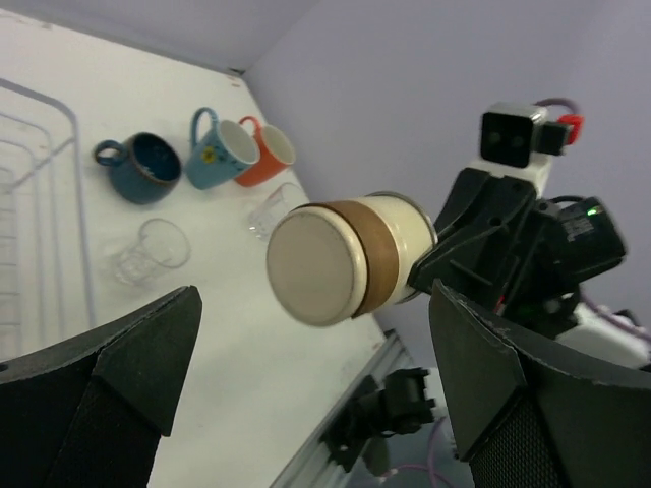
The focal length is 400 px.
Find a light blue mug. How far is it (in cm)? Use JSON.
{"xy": [227, 151], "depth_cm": 57.7}
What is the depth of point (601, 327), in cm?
44.7
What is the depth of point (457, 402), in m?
0.11
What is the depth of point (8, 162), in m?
0.42
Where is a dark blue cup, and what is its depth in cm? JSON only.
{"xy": [157, 163], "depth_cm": 55.1}
